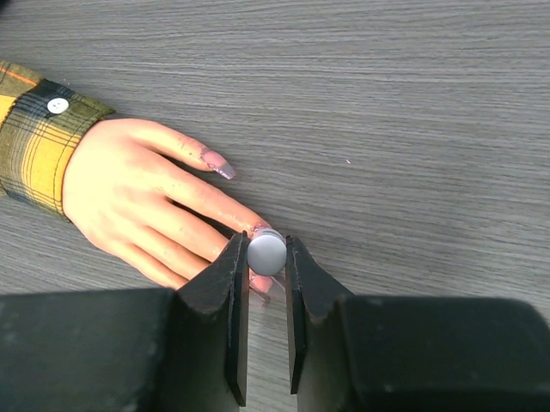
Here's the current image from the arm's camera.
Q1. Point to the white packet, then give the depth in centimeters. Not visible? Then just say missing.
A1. missing

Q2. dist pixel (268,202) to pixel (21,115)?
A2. 16.8cm.

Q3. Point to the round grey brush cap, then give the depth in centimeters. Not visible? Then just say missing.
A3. (266,251), 12.9cm

